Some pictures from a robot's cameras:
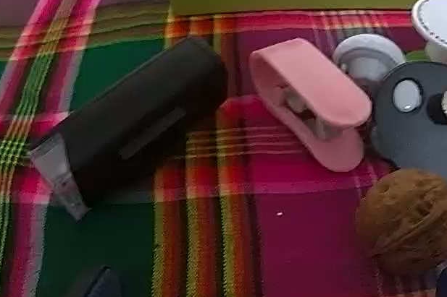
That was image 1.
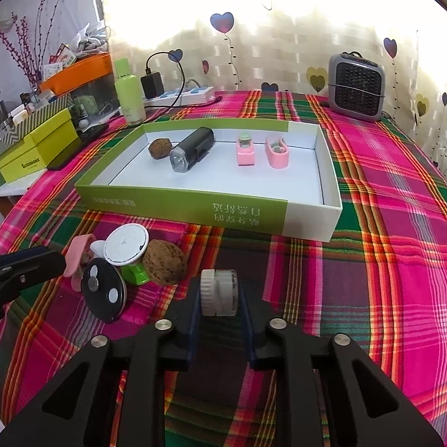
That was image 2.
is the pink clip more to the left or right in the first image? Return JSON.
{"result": "right"}
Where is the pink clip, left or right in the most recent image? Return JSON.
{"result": "left"}
